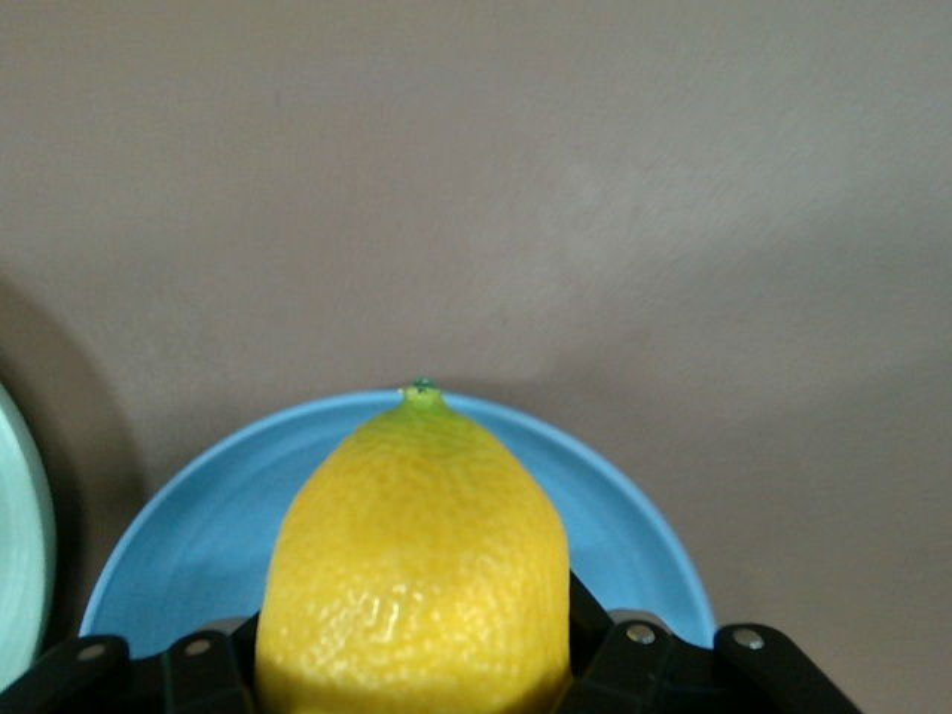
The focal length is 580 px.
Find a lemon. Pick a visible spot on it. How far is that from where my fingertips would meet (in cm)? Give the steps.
Where the fingertips would meet: at (441, 568), depth ≈ 16.4 cm
Lemon: at (418, 586), depth ≈ 8.9 cm
Forward = object depth − fingertip depth = 8.9 − 16.4 = -7.5 cm
Right of the fingertips ≈ 0.1 cm
Down from the fingertips ≈ -2.4 cm
Distance = √(forward² + right² + down²) = √((-7.5)² + 0.1² + (-2.4)²) = 7.9 cm
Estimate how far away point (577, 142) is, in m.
0.189
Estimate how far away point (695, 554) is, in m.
0.197
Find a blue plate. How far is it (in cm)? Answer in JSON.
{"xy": [186, 568], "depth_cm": 17.8}
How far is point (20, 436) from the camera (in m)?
0.180
